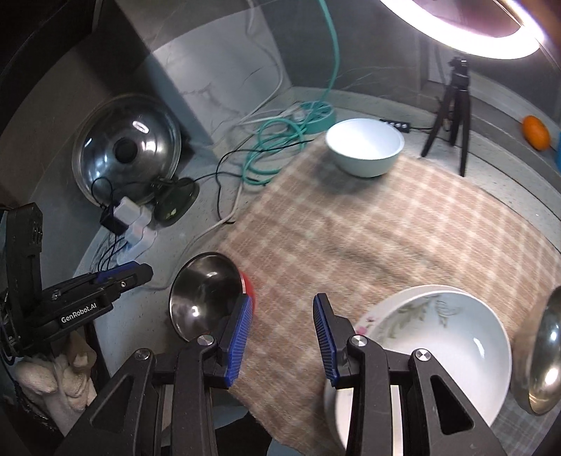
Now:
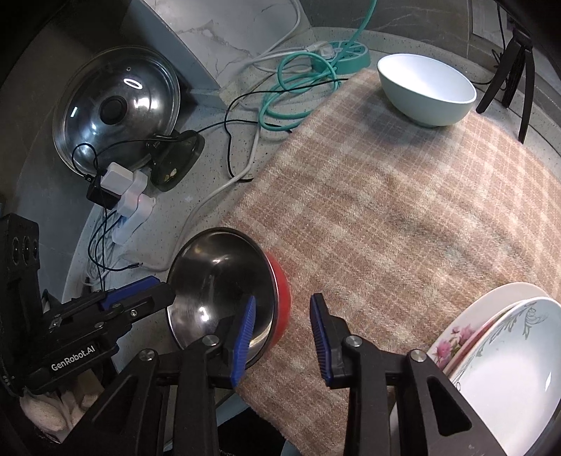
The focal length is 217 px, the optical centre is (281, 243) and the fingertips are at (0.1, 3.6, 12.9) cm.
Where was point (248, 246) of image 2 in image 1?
[230, 266]
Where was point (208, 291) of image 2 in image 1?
[200, 297]
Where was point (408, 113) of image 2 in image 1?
[348, 170]
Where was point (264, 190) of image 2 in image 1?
[242, 230]
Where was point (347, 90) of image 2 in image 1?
[308, 152]
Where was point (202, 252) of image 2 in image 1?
[197, 268]
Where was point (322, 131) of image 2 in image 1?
[285, 186]
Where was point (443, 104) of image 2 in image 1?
[369, 162]
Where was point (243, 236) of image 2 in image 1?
[227, 259]
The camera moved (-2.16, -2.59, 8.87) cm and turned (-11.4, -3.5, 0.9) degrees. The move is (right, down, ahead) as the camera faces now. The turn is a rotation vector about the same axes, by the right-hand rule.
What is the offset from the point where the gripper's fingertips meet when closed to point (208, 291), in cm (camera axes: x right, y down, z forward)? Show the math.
In image 1: (200, 297)
Lens distortion: too large to triangulate
Depth by eye ≈ 18.1 cm
Right of the camera ≈ -6.5 cm
Down from the camera ≈ 4.2 cm
From the fingertips = (right, down, depth) - fingertips = (-6.5, 4.2, 18.1) - (0.1, 3.6, 12.9) = (-6.6, 0.6, 5.2) cm
Between the fingers? no
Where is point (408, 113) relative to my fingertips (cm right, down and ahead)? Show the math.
In image 1: (348, 170)
Lens distortion: too large to triangulate
Depth by eye ≈ 16.1 cm
Right of the camera ≈ 12.7 cm
Down from the camera ≈ -13.0 cm
From the fingertips = (right, down, depth) - fingertips = (12.7, -13.0, 16.1) - (0.1, 3.6, 12.9) = (12.6, -16.6, 3.2) cm
Between the fingers? no
